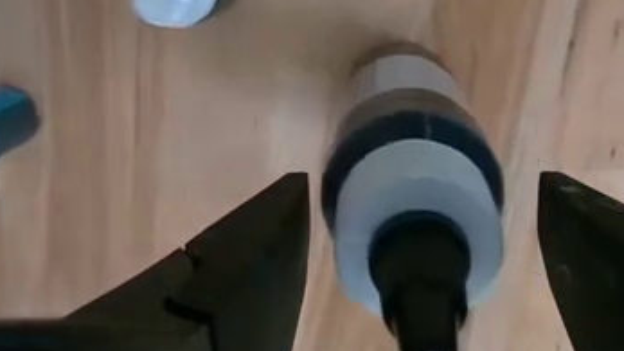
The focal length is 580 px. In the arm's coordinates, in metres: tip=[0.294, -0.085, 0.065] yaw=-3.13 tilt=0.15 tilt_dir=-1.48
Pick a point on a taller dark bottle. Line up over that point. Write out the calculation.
Taller dark bottle: at (414, 193)
Going straight down, the gripper lands at: (428, 194)
Gap right in the image ≈ -0.003 m
Gap up in the image ≈ 0.007 m
Image right, in the arm's axes = (cos(yaw), sin(yaw)) = (cos(-3.13), sin(-3.13)) = (-1.000, -0.012)
Image up, in the arm's axes = (-sin(yaw), cos(yaw)) = (0.012, -1.000)
Move = gap right * image right + gap up * image up = -0.003 * (-1.000, -0.012) + 0.007 * (0.012, -1.000) = (0.003, -0.007) m
Goal = tip + move = (0.294, -0.085) + (0.003, -0.007) = (0.297, -0.092) m
Length of the move = sqrt(0.003^2 + (-0.007)^2) = 0.008 m
Lined up to begin with (within 0.02 m)? 0.008 < 0.02, so yes
